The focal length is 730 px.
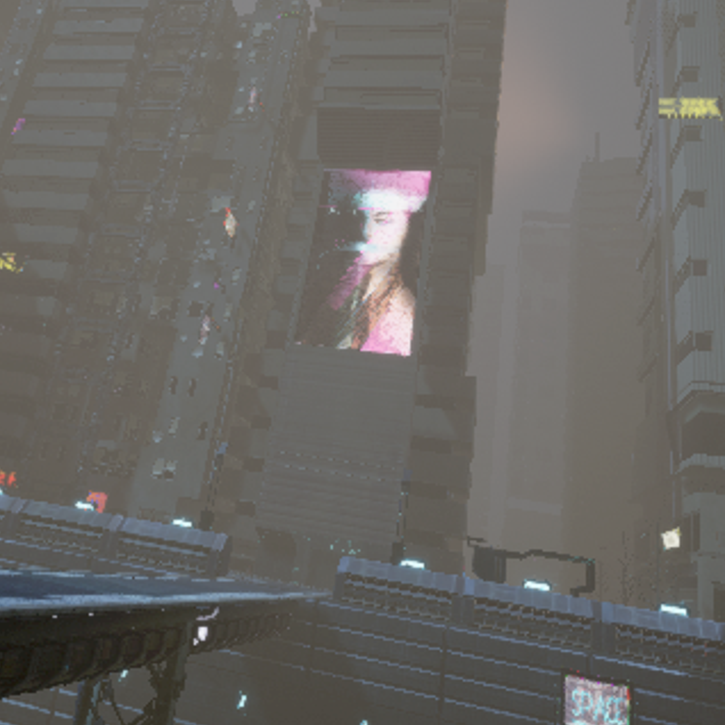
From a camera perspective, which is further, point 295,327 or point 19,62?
point 19,62

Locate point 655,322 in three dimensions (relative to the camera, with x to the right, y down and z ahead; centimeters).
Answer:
(2646, -415, 6947)

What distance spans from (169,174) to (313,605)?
4030cm

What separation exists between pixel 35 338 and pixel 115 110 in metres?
20.4

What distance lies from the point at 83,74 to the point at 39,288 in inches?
798

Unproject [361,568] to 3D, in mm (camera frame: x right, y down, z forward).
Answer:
(-258, 9631, 37066)

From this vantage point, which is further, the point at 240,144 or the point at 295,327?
the point at 240,144

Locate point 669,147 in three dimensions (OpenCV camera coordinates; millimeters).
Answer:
(27526, -19841, 66519)

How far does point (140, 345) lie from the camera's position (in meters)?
55.9

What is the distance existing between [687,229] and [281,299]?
3247 centimetres

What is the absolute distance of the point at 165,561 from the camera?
126 feet

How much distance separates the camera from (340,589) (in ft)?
120

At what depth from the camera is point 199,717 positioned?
3581 centimetres

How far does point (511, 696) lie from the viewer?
34.2 m

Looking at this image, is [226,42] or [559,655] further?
[226,42]

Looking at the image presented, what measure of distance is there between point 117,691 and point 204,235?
3281 cm

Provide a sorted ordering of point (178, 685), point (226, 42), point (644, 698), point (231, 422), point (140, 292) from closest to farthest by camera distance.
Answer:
point (178, 685) → point (644, 698) → point (140, 292) → point (231, 422) → point (226, 42)

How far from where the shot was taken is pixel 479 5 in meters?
61.1

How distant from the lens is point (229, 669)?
36.0m

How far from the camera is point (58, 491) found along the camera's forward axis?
52774 millimetres

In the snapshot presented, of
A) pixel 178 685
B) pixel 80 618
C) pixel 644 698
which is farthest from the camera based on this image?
pixel 644 698

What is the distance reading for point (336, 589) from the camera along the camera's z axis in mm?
36677

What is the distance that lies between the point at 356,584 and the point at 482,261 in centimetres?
4745
